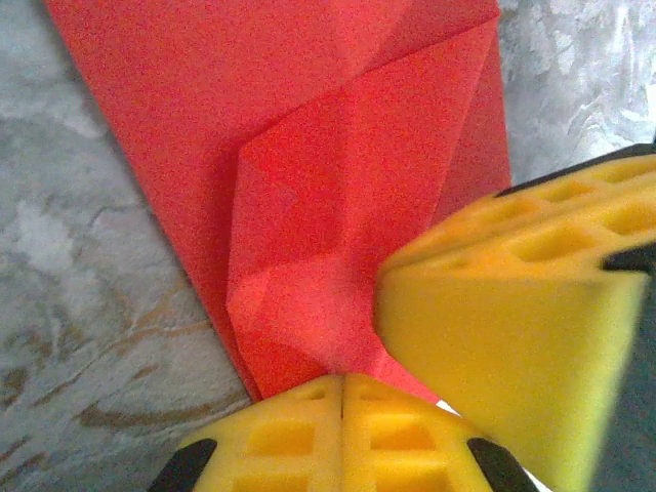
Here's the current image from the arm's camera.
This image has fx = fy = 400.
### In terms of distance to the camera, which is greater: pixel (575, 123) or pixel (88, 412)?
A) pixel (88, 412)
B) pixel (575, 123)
B) pixel (575, 123)

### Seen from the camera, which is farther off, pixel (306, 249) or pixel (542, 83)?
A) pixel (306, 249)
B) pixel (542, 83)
B) pixel (542, 83)

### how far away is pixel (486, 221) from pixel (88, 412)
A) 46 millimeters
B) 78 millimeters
B) 78 millimeters

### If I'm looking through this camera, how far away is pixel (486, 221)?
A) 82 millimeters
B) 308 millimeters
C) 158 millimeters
A) 82 millimeters

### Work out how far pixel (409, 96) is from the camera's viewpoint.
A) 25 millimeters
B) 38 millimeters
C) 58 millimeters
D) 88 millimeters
D) 88 millimeters

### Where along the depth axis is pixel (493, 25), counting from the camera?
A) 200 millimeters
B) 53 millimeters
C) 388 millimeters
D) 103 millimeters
D) 103 millimeters

